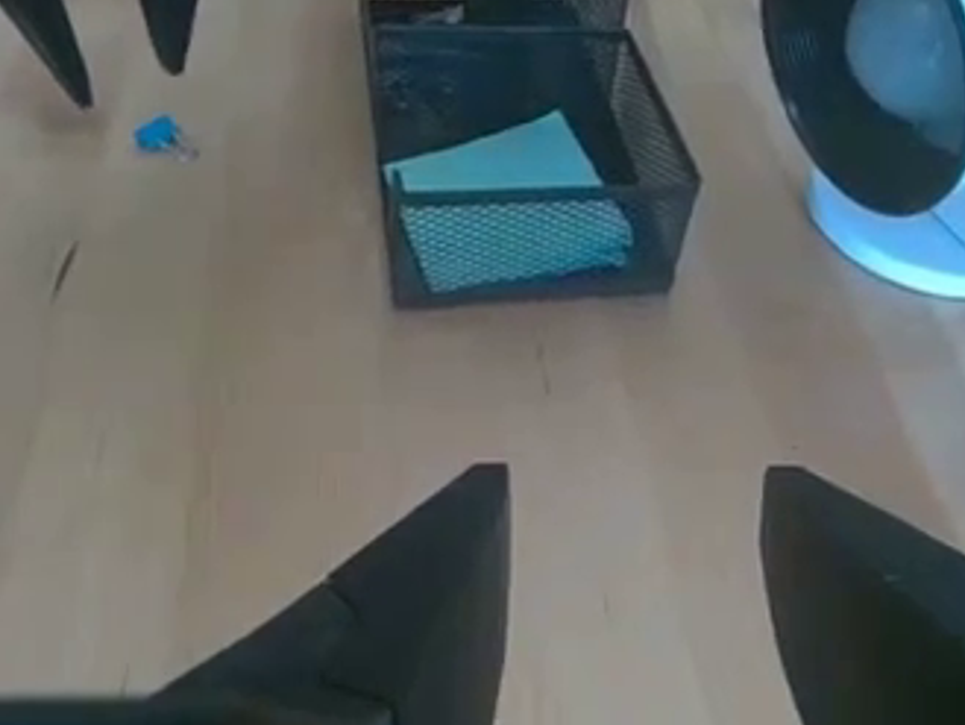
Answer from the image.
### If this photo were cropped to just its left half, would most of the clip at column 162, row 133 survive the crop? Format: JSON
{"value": "yes"}

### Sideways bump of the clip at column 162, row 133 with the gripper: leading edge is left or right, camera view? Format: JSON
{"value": "left"}

